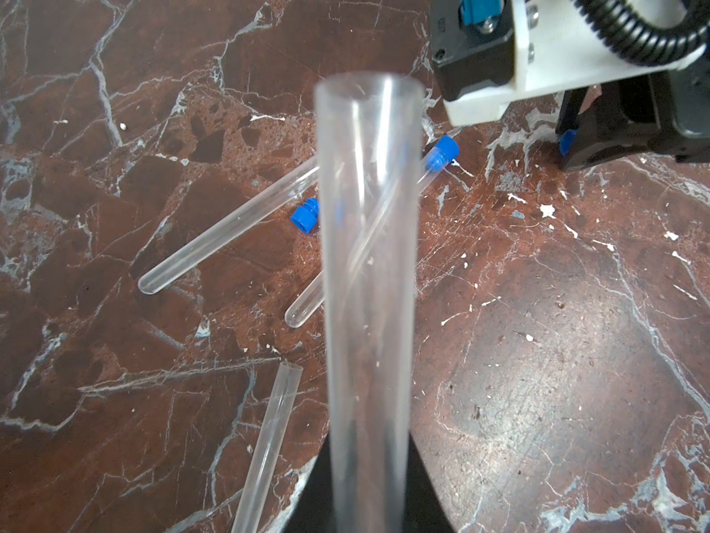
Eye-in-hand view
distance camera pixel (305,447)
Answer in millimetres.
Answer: 193
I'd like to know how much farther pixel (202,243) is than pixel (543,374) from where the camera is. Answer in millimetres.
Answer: 34
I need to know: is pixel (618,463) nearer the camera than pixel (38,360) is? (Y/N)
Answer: Y.
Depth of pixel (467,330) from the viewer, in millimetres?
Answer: 194
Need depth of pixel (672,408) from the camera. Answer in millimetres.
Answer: 175
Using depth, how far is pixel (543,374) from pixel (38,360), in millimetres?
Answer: 343
